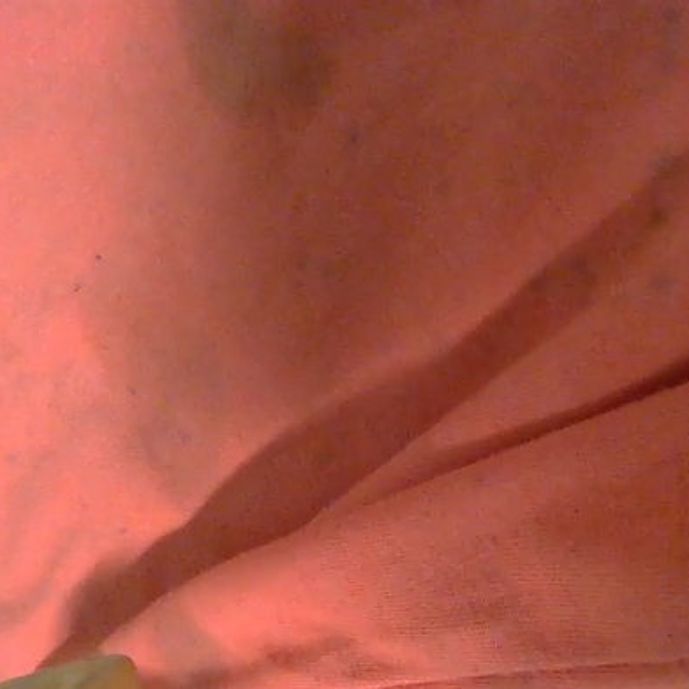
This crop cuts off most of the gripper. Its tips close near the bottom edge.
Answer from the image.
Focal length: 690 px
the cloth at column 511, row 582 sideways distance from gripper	right 1.2cm
